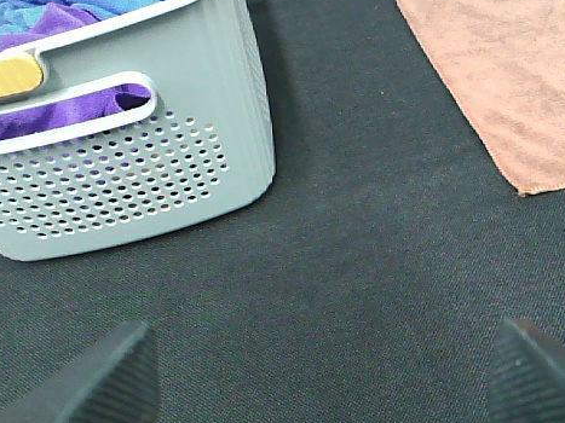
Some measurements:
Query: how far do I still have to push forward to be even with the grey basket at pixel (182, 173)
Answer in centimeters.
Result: Approximately 30.3 centimeters
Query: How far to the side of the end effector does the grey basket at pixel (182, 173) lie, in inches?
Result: Left 3.8 inches
